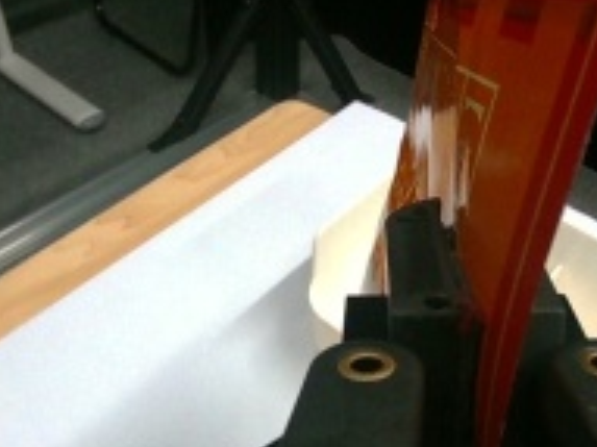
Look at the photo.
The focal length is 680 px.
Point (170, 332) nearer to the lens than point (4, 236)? yep
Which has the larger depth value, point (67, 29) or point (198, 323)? point (67, 29)
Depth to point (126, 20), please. about 80.2 inches
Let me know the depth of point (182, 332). about 18.3 inches
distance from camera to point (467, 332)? about 3.2 inches
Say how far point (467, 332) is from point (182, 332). about 15.8 inches
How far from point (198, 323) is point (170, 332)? about 0.8 inches
